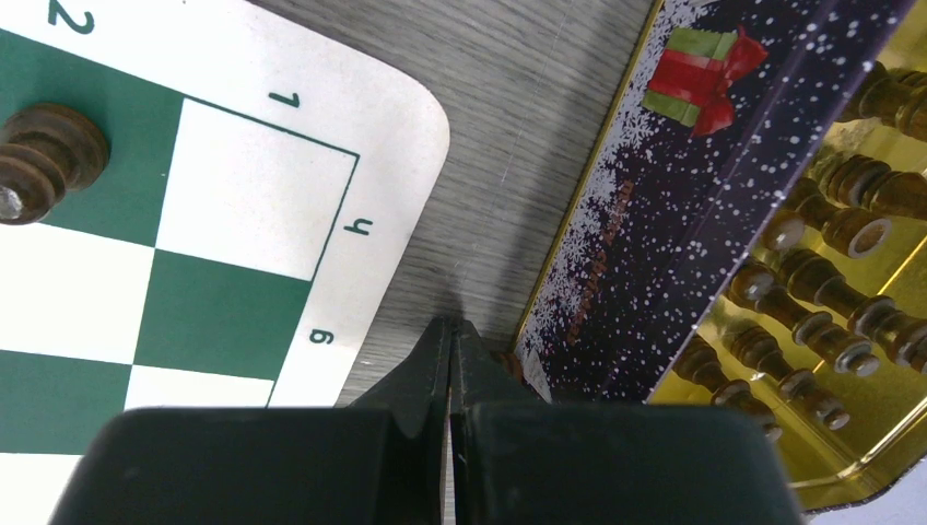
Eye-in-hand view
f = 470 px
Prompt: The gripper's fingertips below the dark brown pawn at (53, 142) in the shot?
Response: yes

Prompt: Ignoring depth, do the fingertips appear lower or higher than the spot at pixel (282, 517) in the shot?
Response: higher

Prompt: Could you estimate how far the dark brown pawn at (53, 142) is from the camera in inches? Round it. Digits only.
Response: 3

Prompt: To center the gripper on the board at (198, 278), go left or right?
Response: left

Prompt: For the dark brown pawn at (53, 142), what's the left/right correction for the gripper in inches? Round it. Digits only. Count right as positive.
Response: -3

